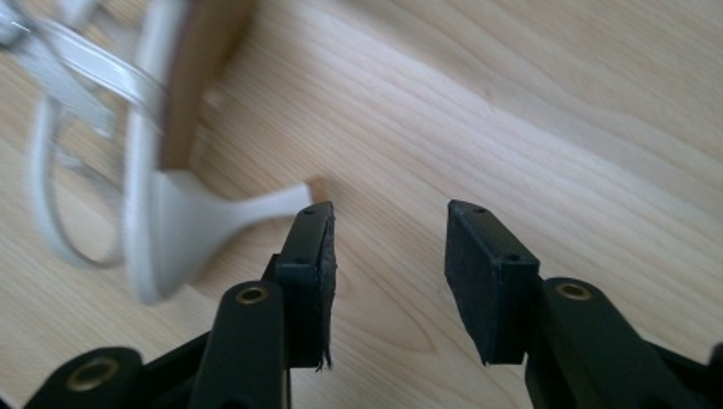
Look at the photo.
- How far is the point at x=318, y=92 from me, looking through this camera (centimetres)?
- 16.3 cm.
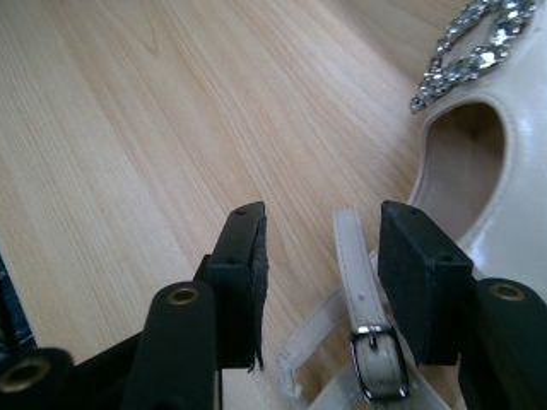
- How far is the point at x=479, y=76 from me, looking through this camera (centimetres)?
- 12.0 cm.
